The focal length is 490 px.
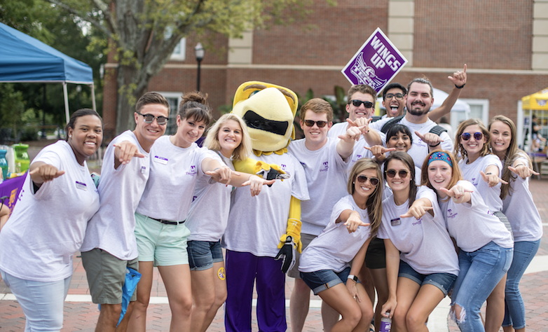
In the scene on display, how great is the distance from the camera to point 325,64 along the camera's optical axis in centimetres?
1966

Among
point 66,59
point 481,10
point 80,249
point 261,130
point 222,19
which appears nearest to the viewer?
point 80,249

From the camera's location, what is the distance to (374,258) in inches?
149

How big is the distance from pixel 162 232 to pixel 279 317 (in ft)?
3.97

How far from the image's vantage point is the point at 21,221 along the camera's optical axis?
2783 millimetres

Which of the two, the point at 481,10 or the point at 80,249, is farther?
the point at 481,10

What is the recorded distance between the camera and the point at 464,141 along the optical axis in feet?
12.6

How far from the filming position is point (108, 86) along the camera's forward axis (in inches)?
812

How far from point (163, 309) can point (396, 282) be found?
8.01 ft

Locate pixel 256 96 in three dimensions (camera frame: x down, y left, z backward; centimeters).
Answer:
(-57, 15, -400)

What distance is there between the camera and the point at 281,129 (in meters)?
3.96

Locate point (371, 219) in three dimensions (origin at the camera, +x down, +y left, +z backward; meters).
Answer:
(0.41, -0.74, -3.68)

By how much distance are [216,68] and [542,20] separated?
1325cm

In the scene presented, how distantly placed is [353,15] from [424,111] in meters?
16.4

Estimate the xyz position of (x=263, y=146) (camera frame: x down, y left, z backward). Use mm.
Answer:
(-162, 88, -3936)

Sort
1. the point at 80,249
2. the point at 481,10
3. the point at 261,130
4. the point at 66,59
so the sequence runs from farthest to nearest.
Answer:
the point at 481,10
the point at 66,59
the point at 261,130
the point at 80,249

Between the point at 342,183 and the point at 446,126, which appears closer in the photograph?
the point at 342,183

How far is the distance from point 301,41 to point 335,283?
17.1m

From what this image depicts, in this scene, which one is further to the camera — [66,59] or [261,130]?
[66,59]

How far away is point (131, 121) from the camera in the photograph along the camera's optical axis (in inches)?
599

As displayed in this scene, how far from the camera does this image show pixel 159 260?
338 cm

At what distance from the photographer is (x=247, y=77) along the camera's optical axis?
1981 centimetres

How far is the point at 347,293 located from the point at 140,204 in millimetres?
1617
